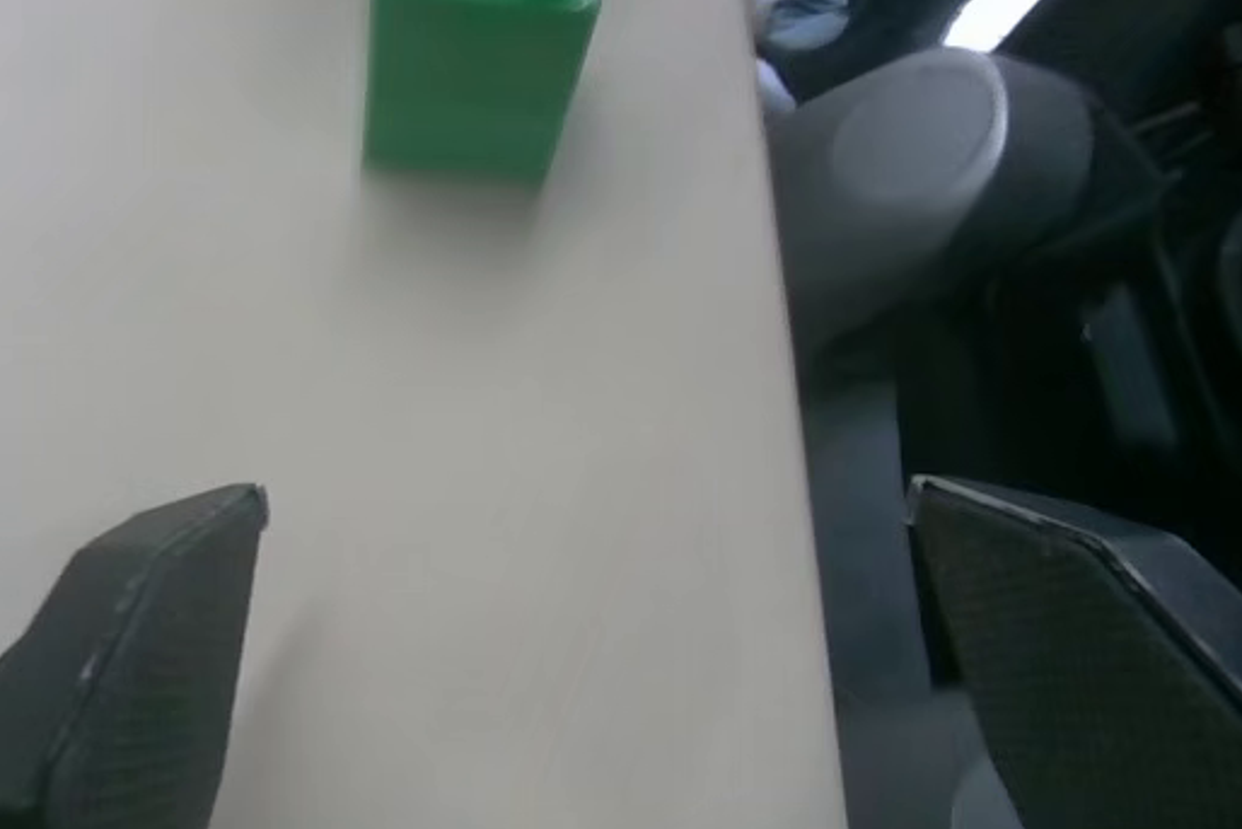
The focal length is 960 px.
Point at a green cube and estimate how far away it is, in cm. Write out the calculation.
Position in the image: (484, 8)
Opposite edges: (369, 14), (594, 25)
Size in pixels = √((594 − 369)² + (25 − 14)²) = 225 px
Actual size ≈ 3.0 cm
Distance = focal length × actual size ÷ size in pixels = 960 × 3.0 ÷ 225 = 12.8 cm
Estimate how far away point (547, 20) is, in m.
0.12
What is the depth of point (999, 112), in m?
0.34
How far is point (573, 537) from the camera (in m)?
0.13
